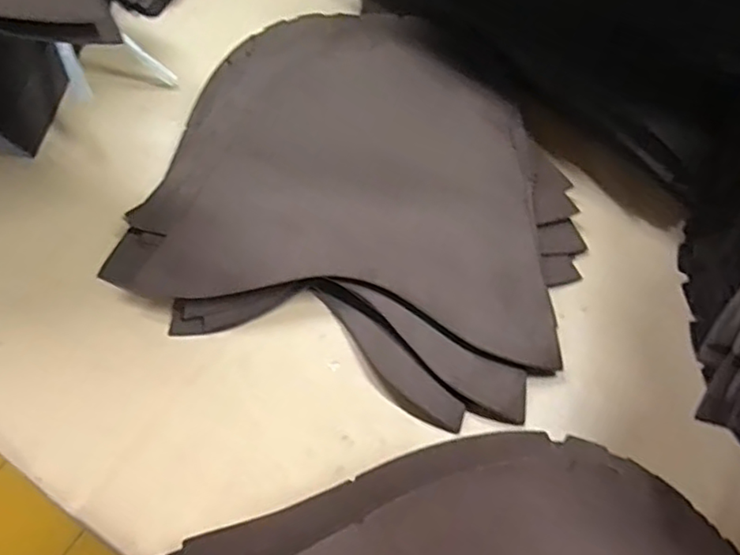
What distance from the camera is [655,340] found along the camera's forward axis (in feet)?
1.275

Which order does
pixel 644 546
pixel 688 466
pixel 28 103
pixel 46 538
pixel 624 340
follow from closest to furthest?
1. pixel 644 546
2. pixel 688 466
3. pixel 624 340
4. pixel 28 103
5. pixel 46 538

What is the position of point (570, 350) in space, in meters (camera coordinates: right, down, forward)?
(0.125, 0.046, 0.388)

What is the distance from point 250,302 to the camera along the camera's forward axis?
398 mm

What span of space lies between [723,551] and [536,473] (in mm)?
91

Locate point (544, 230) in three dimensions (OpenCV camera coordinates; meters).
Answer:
(0.115, -0.031, 0.410)

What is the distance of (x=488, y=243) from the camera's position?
390 millimetres

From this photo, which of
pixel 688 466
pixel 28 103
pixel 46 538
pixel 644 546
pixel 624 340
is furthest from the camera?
pixel 46 538

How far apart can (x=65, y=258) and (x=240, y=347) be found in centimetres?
13.8

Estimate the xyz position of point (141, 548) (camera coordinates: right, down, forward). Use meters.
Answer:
(-0.122, 0.145, 0.333)

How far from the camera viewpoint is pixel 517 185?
1.348 ft

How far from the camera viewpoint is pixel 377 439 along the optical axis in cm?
36.2

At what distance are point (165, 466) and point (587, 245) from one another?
0.978 feet

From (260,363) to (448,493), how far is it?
0.145 meters

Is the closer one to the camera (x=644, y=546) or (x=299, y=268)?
(x=644, y=546)

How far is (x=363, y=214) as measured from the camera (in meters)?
0.392

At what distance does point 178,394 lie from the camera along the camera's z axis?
0.378 meters

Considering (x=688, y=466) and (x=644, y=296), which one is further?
(x=644, y=296)

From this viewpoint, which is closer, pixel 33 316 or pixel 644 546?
pixel 644 546

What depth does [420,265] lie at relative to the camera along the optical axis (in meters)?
0.381

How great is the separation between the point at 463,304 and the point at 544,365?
0.197 feet

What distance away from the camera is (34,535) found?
108.7 cm

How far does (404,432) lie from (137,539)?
0.157 m
